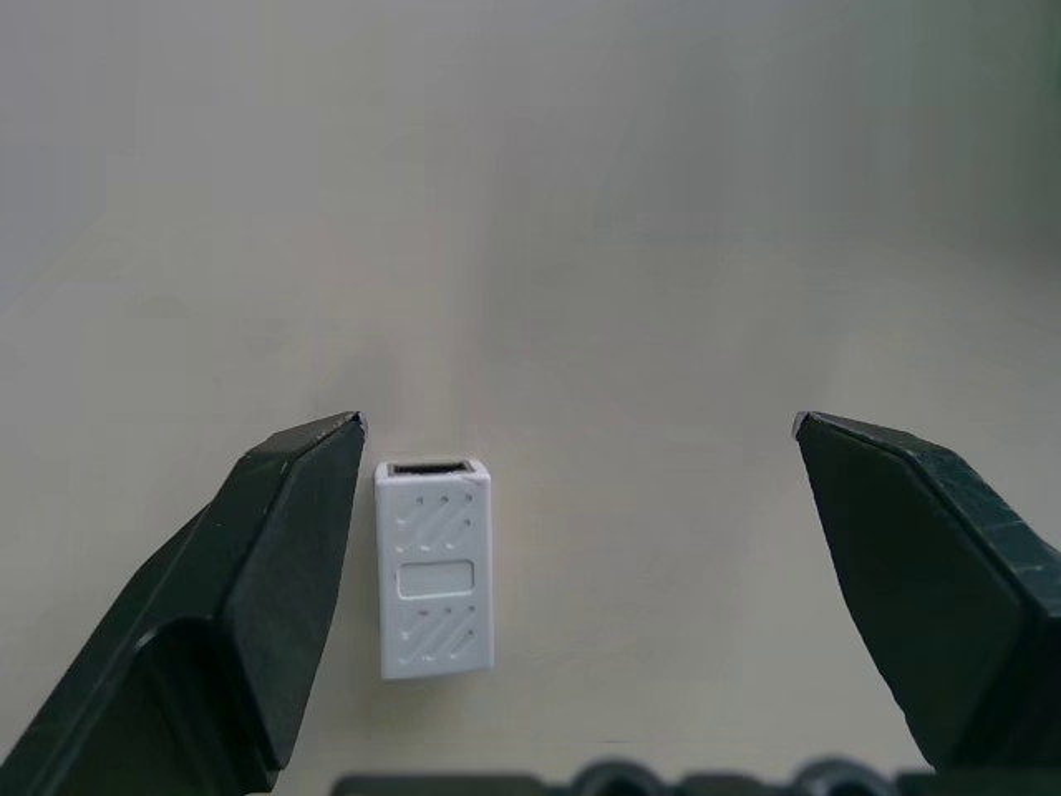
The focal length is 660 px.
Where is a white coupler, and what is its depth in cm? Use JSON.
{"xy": [435, 569], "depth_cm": 11.8}
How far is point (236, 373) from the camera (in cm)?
11.5
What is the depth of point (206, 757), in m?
0.062
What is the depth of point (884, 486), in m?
0.079
